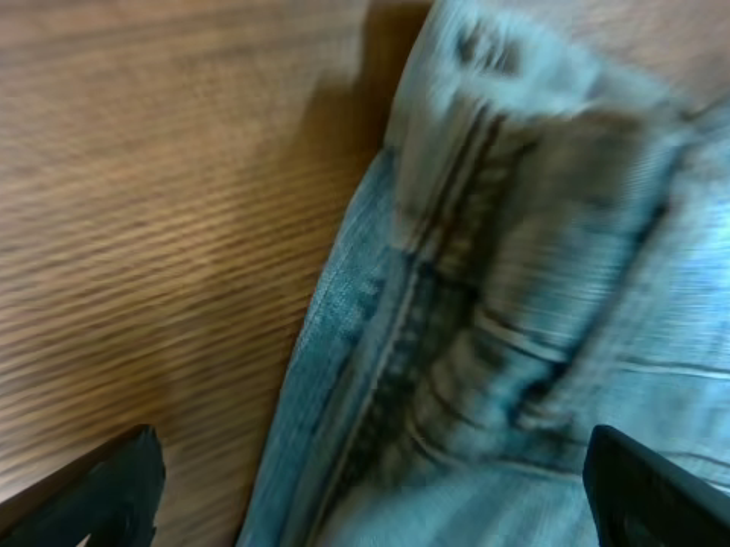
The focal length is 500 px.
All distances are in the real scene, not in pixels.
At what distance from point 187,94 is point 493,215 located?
6.8 centimetres

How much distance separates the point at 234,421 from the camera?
11.1 cm

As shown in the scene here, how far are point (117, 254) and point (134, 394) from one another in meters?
0.029

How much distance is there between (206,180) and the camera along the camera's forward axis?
9.6 cm

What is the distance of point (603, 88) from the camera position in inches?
5.13

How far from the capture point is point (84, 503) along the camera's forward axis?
0.236ft

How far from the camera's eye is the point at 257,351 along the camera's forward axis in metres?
0.109

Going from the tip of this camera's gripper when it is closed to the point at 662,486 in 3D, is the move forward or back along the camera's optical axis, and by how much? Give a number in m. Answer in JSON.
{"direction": "back", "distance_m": 0.026}

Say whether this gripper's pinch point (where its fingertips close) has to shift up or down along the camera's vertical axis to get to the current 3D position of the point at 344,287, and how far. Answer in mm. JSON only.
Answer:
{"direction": "up", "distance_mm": 31}

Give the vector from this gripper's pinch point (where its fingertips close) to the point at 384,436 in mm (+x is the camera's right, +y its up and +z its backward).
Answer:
(3, -6, -25)

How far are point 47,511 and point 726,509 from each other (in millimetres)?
88

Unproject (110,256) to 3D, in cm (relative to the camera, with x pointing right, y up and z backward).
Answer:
(-4.7, 0.3, -9.2)

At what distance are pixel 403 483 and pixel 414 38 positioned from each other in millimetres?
104

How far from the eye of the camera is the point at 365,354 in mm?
116

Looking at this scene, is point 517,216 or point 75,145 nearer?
point 75,145

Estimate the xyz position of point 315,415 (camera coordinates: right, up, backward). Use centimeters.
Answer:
(-1.2, -3.4, -11.7)

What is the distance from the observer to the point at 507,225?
11.1cm

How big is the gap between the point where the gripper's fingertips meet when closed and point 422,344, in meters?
0.031

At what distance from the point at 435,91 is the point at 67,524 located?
3.91 inches

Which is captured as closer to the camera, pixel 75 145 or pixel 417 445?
pixel 75 145

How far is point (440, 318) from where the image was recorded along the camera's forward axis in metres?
0.117

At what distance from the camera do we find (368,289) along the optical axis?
0.114 meters

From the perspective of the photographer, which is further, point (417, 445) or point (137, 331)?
point (417, 445)

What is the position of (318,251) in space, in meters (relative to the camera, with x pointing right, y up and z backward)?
(-0.010, 0.005, -0.109)

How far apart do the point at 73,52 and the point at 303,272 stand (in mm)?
57
